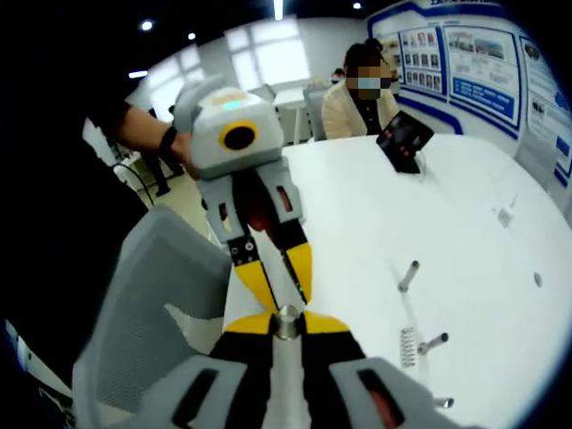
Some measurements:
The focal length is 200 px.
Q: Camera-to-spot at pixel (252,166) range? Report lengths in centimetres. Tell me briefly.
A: 16.5 centimetres, roughly.
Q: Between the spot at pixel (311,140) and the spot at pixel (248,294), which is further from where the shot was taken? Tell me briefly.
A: The spot at pixel (311,140) is further away.
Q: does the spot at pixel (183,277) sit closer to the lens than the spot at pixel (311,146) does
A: Yes.
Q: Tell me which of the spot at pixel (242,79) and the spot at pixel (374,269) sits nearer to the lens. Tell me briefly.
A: The spot at pixel (374,269) is the nearer one.
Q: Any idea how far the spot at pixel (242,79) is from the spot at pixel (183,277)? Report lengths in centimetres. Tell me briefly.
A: Around 443.9 centimetres, point to point.
